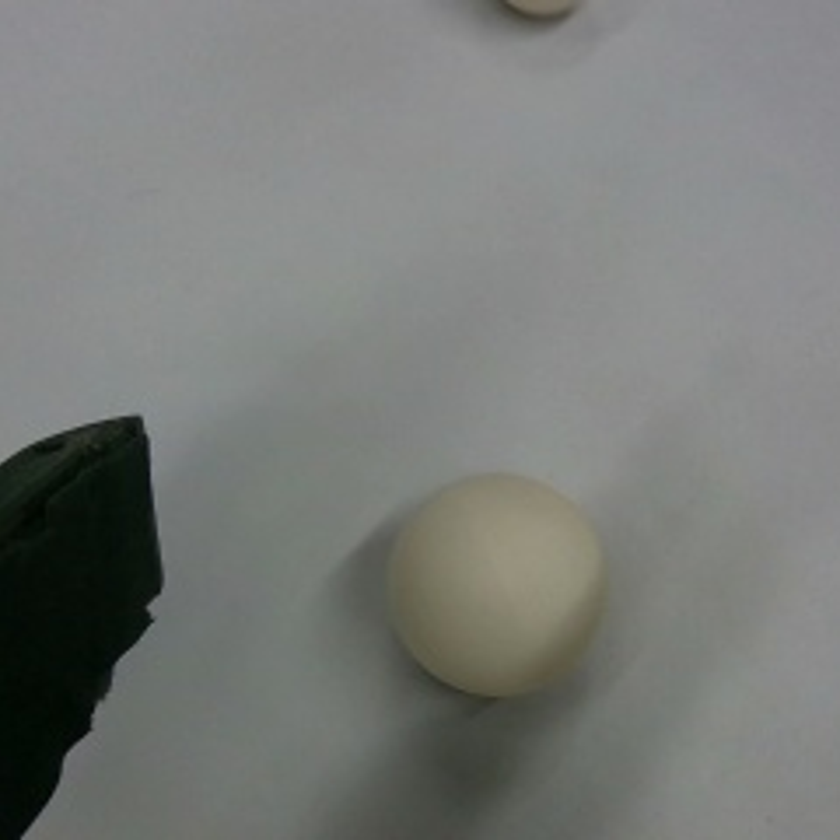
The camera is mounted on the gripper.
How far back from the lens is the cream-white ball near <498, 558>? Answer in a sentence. Looking through the camera, the cream-white ball near <498, 558> is about 125 mm away.
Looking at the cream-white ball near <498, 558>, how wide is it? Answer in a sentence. In reality, the cream-white ball near <498, 558> is 38 mm wide.
